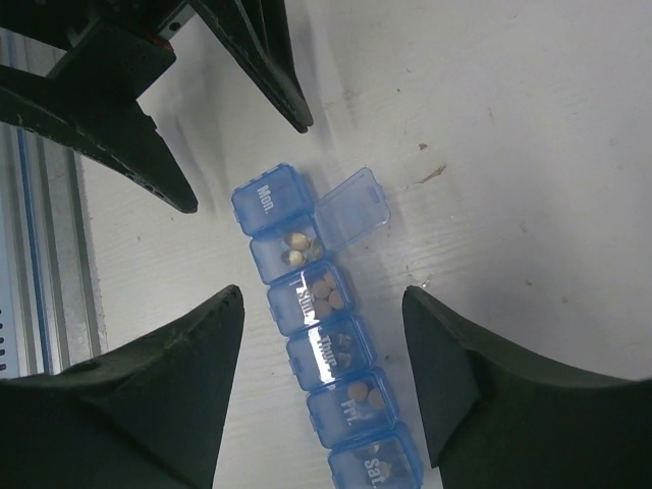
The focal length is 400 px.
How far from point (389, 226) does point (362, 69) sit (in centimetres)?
9.2

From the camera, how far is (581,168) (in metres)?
0.184

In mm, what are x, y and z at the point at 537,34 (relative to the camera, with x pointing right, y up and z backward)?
(105, 106, -196)

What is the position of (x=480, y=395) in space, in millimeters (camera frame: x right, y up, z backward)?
(30, -29, -77)

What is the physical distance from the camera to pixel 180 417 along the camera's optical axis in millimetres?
86

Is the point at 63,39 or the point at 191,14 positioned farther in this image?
the point at 191,14

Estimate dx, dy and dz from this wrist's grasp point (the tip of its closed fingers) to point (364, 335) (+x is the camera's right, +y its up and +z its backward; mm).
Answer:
(19, -25, -41)

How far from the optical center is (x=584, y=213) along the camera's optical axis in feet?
0.596

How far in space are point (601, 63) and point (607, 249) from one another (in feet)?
0.289

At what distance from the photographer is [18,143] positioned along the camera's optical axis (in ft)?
1.036

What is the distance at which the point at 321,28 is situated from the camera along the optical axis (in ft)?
0.772

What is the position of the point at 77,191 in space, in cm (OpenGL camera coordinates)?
(-18.6, 4.2, -29.3)

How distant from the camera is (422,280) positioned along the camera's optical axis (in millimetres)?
203

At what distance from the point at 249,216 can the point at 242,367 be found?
0.089 metres

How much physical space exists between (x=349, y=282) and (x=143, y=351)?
14.0 cm

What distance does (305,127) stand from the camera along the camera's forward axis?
0.195 meters

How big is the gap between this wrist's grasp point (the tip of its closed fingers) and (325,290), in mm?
49

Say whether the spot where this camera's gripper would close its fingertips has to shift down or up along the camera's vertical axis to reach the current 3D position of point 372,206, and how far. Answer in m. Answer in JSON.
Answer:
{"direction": "up", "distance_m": 0.036}

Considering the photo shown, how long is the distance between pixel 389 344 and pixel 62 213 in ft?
0.855

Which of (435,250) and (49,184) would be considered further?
(49,184)

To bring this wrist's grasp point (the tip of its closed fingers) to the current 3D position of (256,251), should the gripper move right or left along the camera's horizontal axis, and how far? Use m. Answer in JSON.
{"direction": "left", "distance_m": 0.037}

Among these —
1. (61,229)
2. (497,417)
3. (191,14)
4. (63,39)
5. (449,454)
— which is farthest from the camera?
(61,229)

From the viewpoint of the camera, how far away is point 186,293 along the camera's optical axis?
0.248m

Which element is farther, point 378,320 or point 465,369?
point 378,320

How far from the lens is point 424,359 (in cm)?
12.0

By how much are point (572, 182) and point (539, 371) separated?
14.5cm

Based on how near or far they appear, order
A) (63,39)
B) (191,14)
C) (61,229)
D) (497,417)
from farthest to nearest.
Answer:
(61,229)
(191,14)
(63,39)
(497,417)
